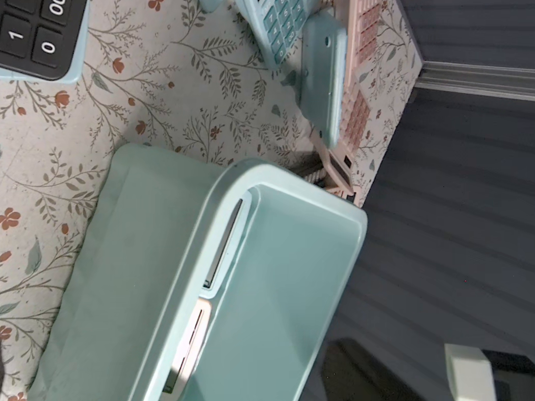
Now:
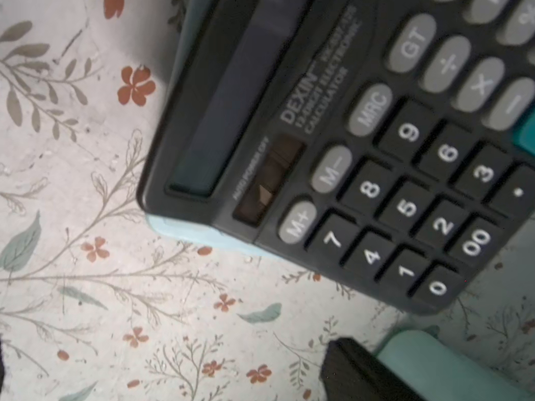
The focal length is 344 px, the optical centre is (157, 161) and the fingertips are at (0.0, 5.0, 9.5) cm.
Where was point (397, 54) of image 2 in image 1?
out of view
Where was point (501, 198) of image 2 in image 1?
out of view
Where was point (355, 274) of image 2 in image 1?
out of view
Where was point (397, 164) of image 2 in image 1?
out of view
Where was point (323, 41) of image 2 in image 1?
out of view
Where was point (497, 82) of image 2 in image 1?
out of view
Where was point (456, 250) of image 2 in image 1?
[46, 12]
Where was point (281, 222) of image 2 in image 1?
out of view
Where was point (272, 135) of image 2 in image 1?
out of view
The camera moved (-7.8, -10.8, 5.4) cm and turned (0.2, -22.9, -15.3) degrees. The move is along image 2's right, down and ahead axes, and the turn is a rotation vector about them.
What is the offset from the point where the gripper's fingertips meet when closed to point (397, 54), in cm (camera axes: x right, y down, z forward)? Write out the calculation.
In image 1: out of view, so can't triangulate
Depth ≈ 10.6 cm
Right of the camera ≈ 7.4 cm
Down from the camera ≈ -3.1 cm
From the fingertips = (right, down, depth) - fingertips = (7.4, -3.1, 10.6) - (0.0, 5.0, 9.5) = (7.4, -8.1, 1.1) cm
Would the fingertips close on that exact spot? no
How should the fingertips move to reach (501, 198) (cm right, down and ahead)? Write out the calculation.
In image 1: out of view, so can't triangulate
Depth ≈ 12.4 cm
Right of the camera = (x - centre x) × depth / focal length = (501 - 157) × 12.4 / 344 = 12.4 cm
Down from the camera = (y - centre y) × depth / focal length = (198 - 161) × 12.4 / 344 = 1.3 cm
From the fingertips = (right, down, depth) - fingertips = (12.4, 1.3, 12.4) - (0.0, 5.0, 9.5) = (12.4, -3.7, 2.9) cm
Would the fingertips close on that exact spot? no
